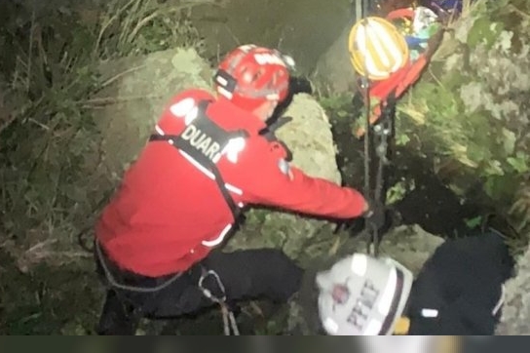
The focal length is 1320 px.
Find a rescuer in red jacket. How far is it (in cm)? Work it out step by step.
Position in the image: (208, 199)
Endpoints: (123, 333), (288, 58)
Size in pixels = sqrt((288 - 123)**2 + (333 - 58)**2) = 321 px
Physical size ~ 100.6 cm
Depth = focal length * physical size / size in pixels = 1320 * 100.6 / 321 = 413.7 cm
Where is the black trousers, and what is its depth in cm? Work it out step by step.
Position in the image: (188, 292)
Endpoints: (104, 307), (301, 268)
Size in pixels = sqrt((301 - 104)**2 + (307 - 268)**2) = 201 px
Physical size ~ 62.7 cm
Depth = focal length * physical size / size in pixels = 1320 * 62.7 / 201 = 411.8 cm
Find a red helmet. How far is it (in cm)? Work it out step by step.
Position in the image: (253, 76)
Endpoints: (213, 81), (293, 65)
Size in pixels = sqrt((293 - 213)**2 + (81 - 65)**2) = 82 px
Physical size ~ 25.6 cm
Depth = focal length * physical size / size in pixels = 1320 * 25.6 / 82 = 412.1 cm
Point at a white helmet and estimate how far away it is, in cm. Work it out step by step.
Position in the image: (362, 295)
Endpoints: (319, 310), (412, 279)
Size in pixels = sqrt((412 - 319)**2 + (310 - 279)**2) = 98 px
Physical size ~ 30.8 cm
Depth = focal length * physical size / size in pixels = 1320 * 30.8 / 98 = 414.9 cm
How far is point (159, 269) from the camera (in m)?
4.15
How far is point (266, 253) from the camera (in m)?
4.14
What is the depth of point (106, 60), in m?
4.18
